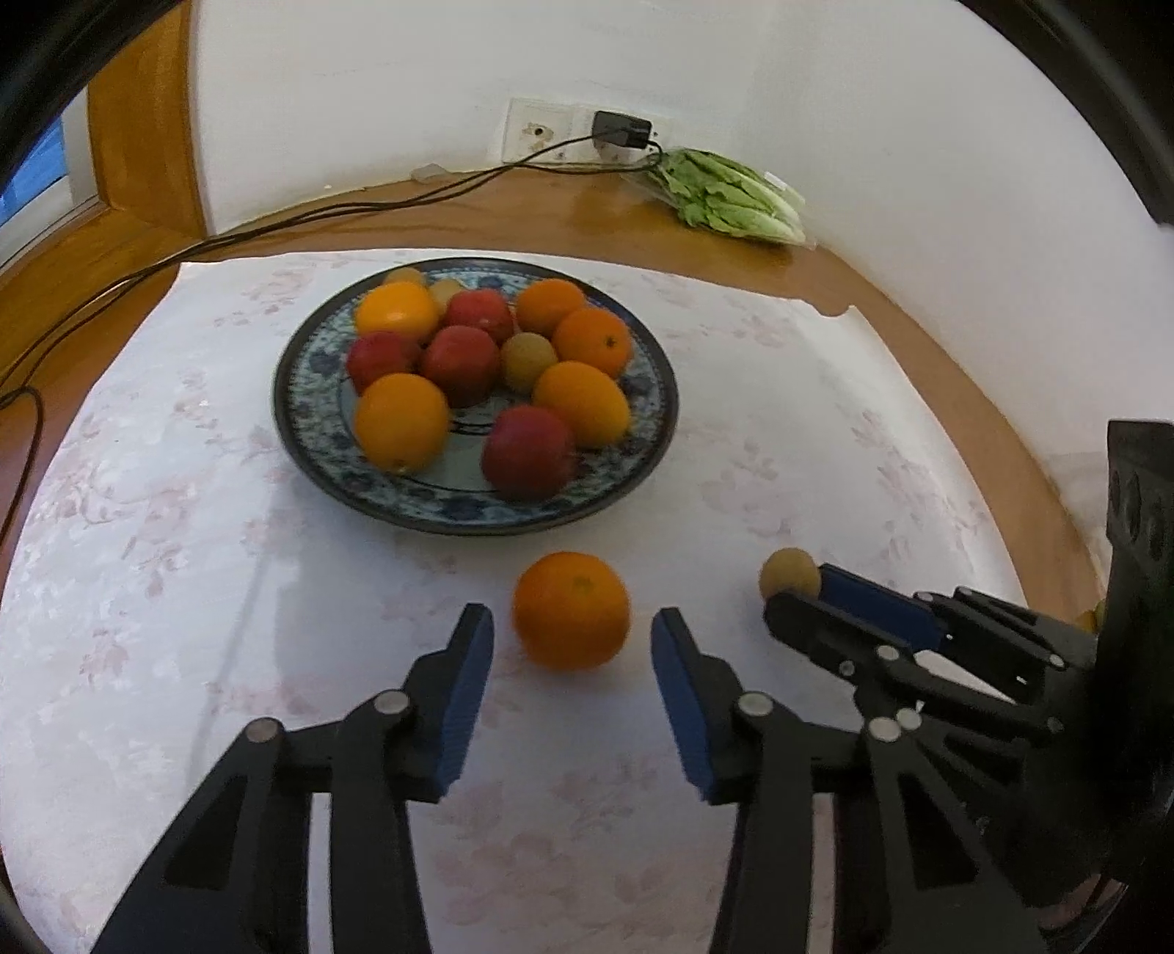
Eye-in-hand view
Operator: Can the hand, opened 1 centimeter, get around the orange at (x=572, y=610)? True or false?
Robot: false
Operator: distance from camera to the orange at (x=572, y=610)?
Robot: 11.6 centimeters
